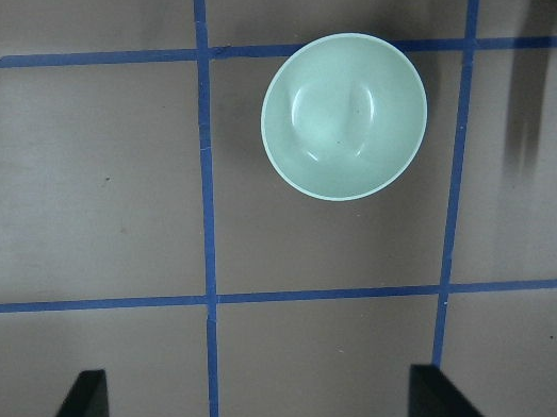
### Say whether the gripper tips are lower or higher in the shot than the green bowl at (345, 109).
Lower

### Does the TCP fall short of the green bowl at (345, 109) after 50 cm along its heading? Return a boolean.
False

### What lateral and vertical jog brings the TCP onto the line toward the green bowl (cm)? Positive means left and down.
[-10.3, -10.8]

